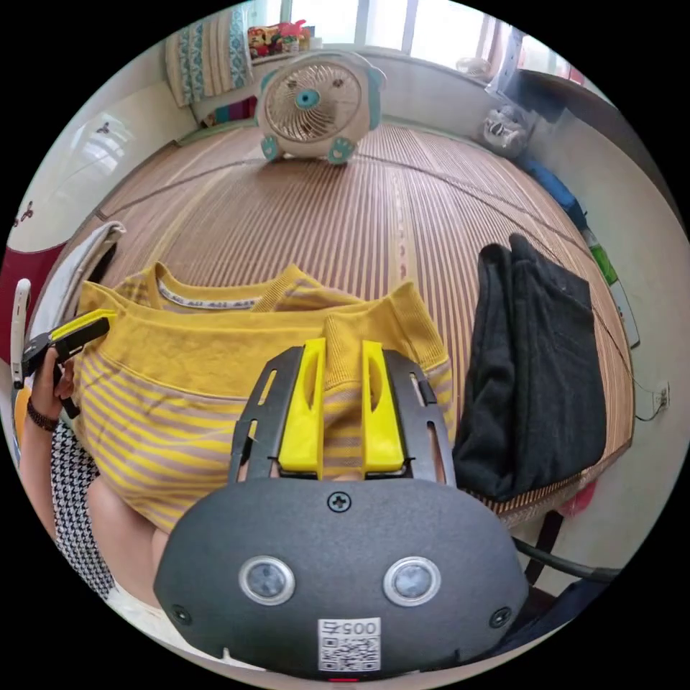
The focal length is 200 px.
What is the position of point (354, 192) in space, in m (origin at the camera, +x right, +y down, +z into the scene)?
(0.013, -0.305, 0.330)

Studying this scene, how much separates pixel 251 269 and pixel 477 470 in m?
0.371

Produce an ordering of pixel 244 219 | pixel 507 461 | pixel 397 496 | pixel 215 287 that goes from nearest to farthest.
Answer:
pixel 397 496 < pixel 507 461 < pixel 215 287 < pixel 244 219

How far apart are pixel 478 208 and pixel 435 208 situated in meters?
0.138

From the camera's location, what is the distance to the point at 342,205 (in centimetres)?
31.3

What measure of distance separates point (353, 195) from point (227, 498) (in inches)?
17.56

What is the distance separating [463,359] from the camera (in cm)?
22.5

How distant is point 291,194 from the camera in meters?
0.324

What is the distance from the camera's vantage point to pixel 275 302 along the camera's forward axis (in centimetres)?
22.1

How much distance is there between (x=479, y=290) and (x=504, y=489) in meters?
0.264

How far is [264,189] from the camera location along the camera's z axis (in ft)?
1.083

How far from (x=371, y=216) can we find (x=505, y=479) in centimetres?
41.7

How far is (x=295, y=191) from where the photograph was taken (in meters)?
0.329

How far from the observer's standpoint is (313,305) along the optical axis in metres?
0.221

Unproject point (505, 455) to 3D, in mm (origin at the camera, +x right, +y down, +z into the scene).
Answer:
(175, 119, 163)

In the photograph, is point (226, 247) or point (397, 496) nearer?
point (397, 496)

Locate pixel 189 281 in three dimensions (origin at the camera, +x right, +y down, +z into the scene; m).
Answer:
(-0.244, -0.102, 0.244)

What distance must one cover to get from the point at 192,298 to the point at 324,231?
22.1 centimetres

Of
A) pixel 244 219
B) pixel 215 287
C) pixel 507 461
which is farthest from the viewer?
pixel 244 219

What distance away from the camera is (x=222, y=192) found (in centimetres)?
32.7

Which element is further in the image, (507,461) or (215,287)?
(215,287)

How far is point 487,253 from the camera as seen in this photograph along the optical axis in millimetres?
258

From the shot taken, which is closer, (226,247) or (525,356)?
(525,356)
